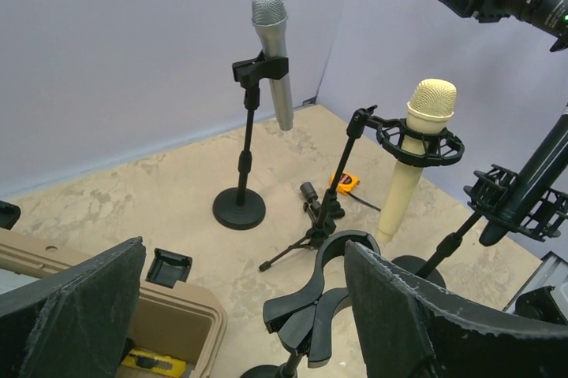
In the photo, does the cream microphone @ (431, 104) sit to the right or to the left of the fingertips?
right
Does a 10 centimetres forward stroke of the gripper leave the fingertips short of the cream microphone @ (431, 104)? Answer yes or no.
yes
